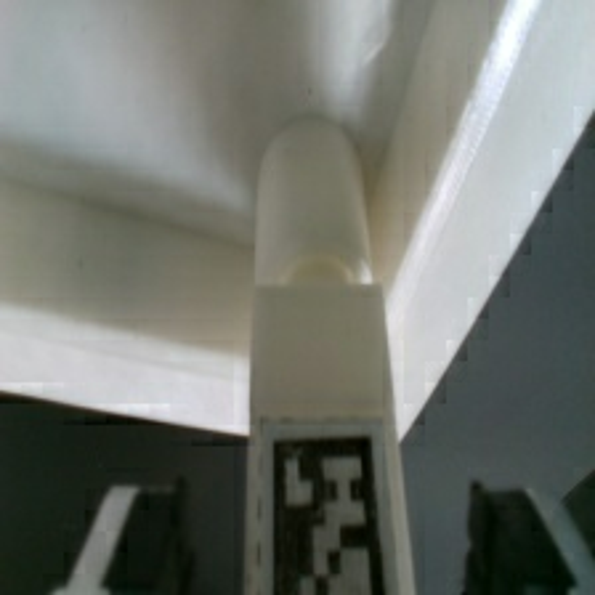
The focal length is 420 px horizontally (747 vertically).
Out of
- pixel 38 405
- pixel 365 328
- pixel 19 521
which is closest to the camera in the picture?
pixel 365 328

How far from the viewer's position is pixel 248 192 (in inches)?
5.04

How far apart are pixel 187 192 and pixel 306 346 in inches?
2.20

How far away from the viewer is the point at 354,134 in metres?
0.12

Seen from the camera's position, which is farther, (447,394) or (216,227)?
(447,394)

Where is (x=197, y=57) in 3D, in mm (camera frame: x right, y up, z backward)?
(-27, 34, -107)

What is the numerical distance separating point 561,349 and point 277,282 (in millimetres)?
140

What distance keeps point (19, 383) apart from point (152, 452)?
0.09 metres

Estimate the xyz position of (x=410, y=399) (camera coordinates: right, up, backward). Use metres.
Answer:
(0.035, -0.020, -0.137)

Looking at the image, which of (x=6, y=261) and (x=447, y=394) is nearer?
(x=6, y=261)

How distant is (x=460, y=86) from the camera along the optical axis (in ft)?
0.29

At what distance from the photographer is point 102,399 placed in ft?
0.43

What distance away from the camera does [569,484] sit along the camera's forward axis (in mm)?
242

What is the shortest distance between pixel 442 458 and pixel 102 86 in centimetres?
18.7

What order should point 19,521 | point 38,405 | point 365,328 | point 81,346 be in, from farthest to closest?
point 19,521 → point 38,405 → point 81,346 → point 365,328

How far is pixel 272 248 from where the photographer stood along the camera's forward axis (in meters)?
0.11

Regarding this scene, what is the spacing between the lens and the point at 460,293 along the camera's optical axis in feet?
0.37

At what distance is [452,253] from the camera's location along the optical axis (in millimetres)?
105

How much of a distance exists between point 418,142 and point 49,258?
0.332 feet

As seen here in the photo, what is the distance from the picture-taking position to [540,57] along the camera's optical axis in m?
0.08

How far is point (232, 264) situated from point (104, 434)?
106 mm

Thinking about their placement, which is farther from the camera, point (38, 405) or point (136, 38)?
point (38, 405)

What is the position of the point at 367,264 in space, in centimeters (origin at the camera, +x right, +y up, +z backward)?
(1.7, 0.4, -10.7)
